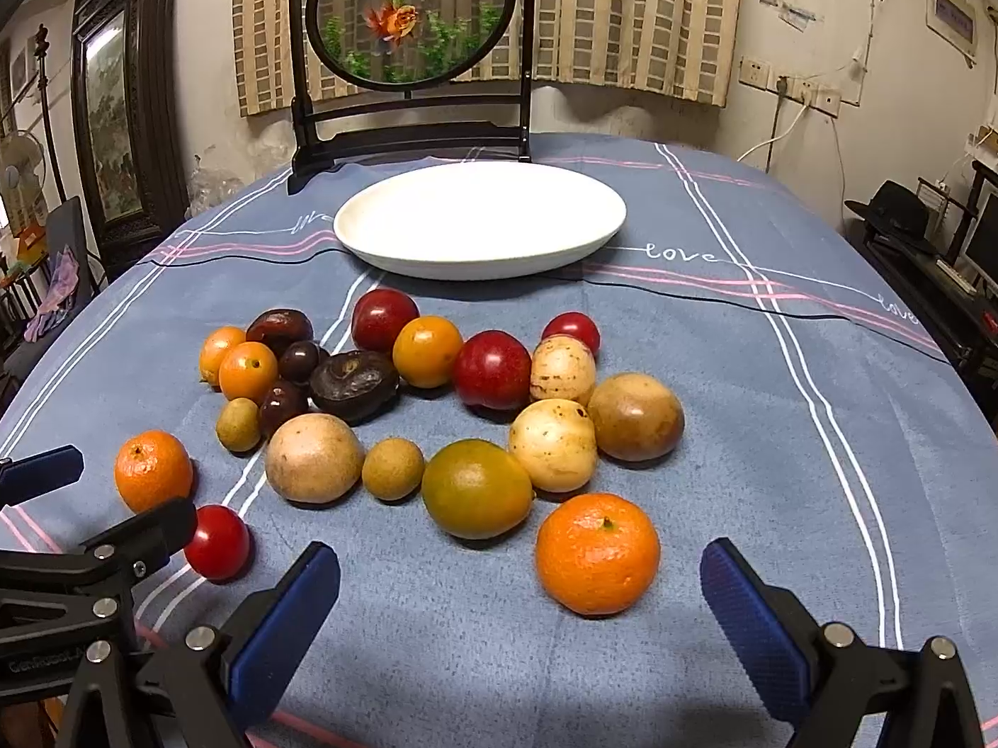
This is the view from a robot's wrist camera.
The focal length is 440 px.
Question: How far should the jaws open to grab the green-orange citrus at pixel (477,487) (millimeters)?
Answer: around 38 mm

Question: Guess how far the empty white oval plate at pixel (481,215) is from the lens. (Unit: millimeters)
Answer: around 384 mm

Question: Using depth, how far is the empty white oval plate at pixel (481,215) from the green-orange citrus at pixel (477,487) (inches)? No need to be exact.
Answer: around 13 in

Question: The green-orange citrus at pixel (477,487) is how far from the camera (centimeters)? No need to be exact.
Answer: around 15 cm

